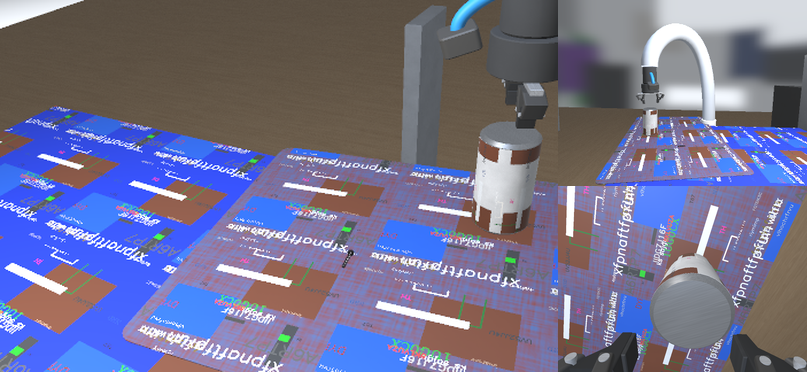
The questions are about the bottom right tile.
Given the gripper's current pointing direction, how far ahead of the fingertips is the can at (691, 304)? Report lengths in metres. Around 0.024 metres.
